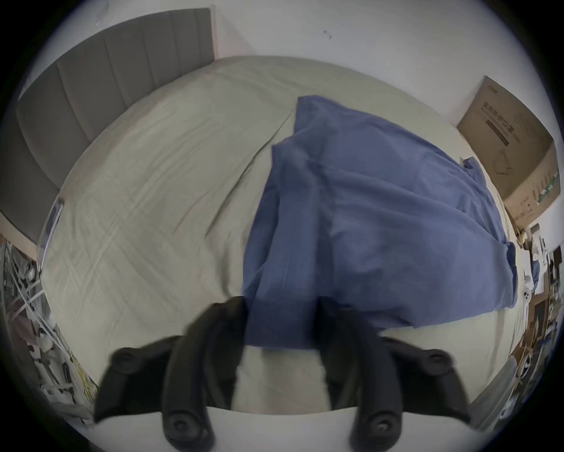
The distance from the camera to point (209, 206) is 14.1 centimetres.
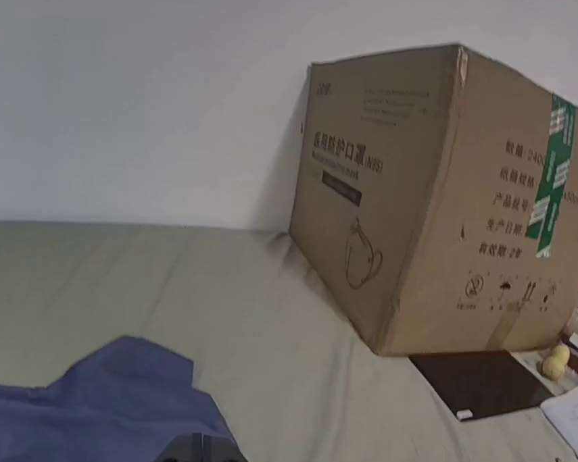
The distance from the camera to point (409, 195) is 59.0 centimetres.
